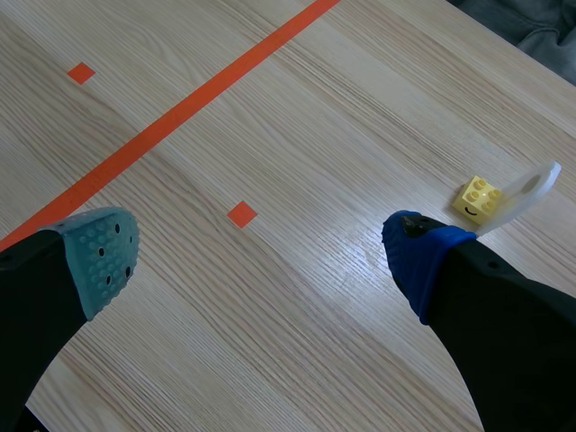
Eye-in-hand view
**How far is the small yellow studded brick from me, looking through this camera?**
About 34.0 cm

**How far should the jaws open to grab the small yellow studded brick?**
About 3.6 cm

